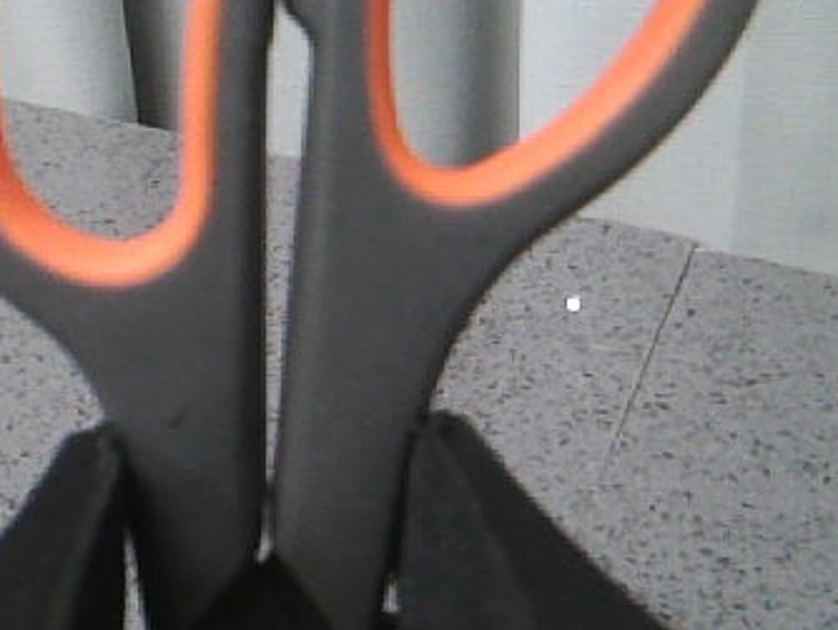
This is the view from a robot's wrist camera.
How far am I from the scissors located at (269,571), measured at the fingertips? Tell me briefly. From the fingertips, the distance to the scissors located at (269,571) comes to 12 millimeters.
